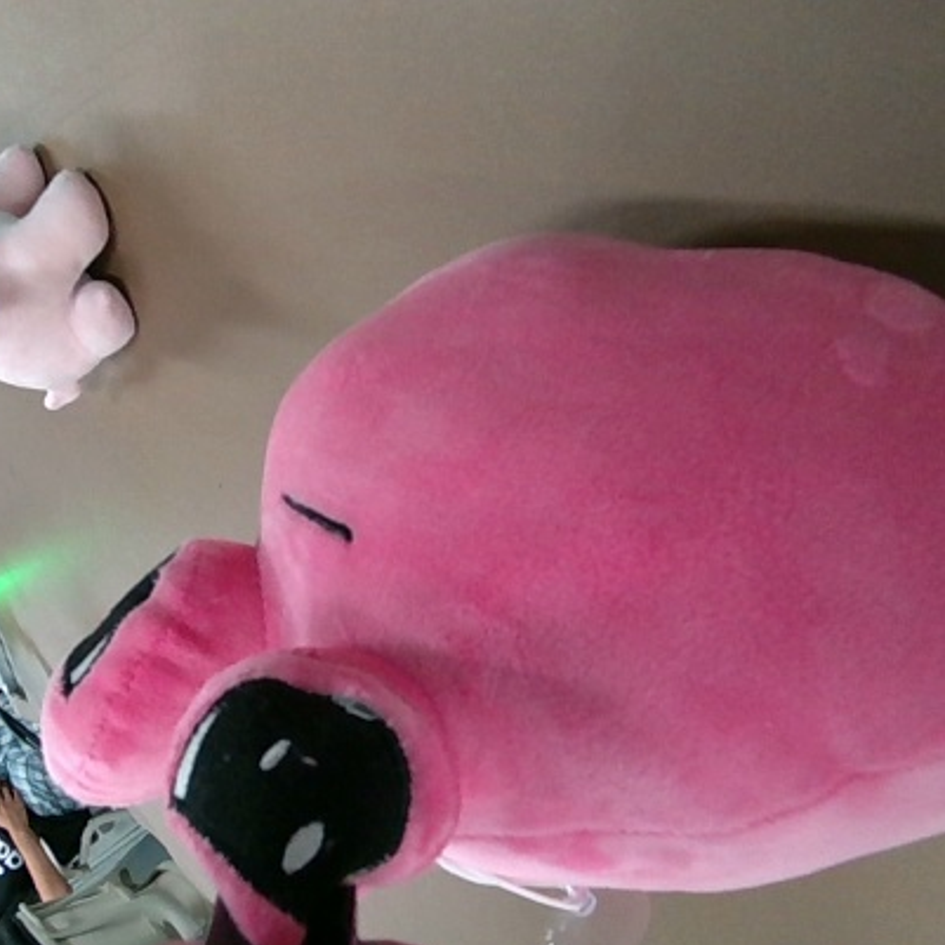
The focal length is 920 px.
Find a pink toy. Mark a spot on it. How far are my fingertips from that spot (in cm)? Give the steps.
Where the fingertips would meet: at (292, 899), depth ≈ 16.4 cm
Pink toy: at (701, 590), depth ≈ 14.8 cm
Ahead = object depth - fingertip depth = 14.8 - 16.4 = -1.6 cm
Right of the fingertips ≈ 6.8 cm
Down from the fingertips ≈ -5.6 cm
Straight-line distance = √(ahead² + right² + down²) = √((-1.6)² + 6.8² + (-5.6)²) = 9.0 cm
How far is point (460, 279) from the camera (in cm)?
18.5
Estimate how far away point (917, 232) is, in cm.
20.6
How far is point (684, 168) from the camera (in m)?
0.237
